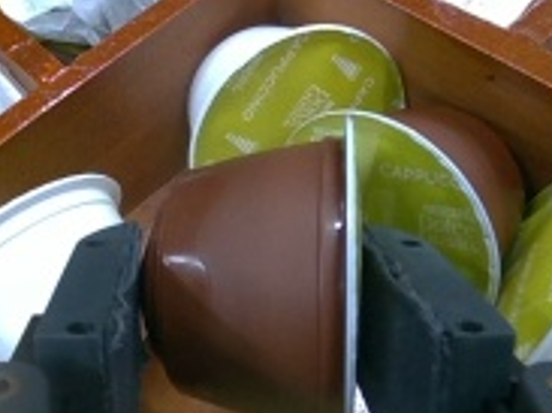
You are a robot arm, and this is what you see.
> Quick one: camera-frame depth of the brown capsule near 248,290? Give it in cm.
8.9 cm
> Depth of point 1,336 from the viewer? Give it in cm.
11.9 cm
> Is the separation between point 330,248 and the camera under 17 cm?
yes
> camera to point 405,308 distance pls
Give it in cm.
8.2 cm
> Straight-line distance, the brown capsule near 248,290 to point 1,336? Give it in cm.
5.9 cm
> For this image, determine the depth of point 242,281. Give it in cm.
8.9 cm
